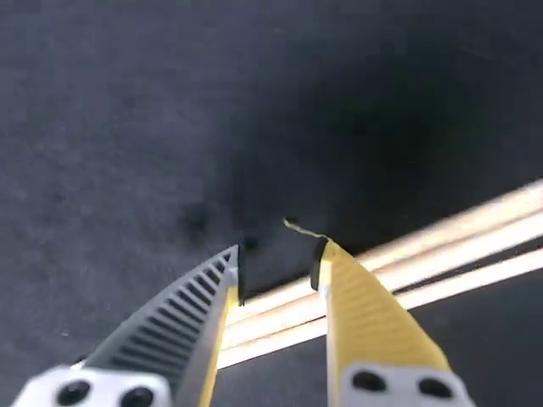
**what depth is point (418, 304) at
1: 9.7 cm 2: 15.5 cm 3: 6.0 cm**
2: 15.5 cm

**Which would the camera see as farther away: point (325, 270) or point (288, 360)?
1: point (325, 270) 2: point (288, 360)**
2: point (288, 360)

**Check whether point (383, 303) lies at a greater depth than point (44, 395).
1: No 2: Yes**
2: Yes

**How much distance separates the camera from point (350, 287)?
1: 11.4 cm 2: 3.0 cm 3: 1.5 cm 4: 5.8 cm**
1: 11.4 cm

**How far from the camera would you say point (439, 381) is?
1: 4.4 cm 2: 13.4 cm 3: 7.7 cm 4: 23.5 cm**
3: 7.7 cm

